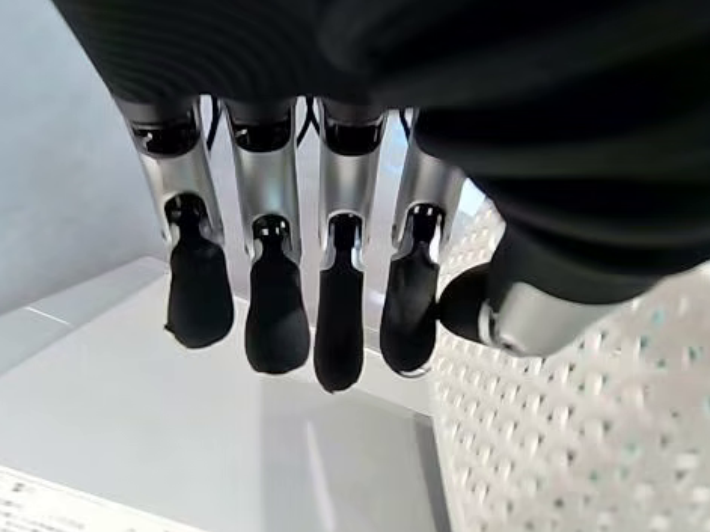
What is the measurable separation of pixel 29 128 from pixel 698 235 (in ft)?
1.963

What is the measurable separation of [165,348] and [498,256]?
23.7cm

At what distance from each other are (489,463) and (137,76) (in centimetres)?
17.2

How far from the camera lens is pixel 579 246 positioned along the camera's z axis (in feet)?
0.244

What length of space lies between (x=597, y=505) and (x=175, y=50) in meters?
0.171

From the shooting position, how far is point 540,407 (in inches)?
6.52

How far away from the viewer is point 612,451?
14.7 cm

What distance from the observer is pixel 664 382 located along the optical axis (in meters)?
0.138

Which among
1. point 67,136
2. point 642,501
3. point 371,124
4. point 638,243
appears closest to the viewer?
point 638,243

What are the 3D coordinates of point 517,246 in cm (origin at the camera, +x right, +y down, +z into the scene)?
(2.7, -0.3, 8.2)

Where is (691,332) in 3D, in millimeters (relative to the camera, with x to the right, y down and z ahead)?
(90, 18, 133)

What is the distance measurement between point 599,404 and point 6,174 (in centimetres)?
58.7

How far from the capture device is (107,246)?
0.521m

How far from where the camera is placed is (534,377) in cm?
17.0

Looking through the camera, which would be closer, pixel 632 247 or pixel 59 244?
pixel 632 247

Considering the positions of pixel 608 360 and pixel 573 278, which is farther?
pixel 608 360

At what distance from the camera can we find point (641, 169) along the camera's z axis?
0.063m

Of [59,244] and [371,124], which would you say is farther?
[59,244]

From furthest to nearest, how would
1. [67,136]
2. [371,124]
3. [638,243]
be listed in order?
[67,136] > [371,124] > [638,243]

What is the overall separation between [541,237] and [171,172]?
0.078m

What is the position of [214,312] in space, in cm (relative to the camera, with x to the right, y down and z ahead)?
(-3.5, 1.2, 11.3)

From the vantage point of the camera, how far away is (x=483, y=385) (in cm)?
19.5

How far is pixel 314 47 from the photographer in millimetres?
67
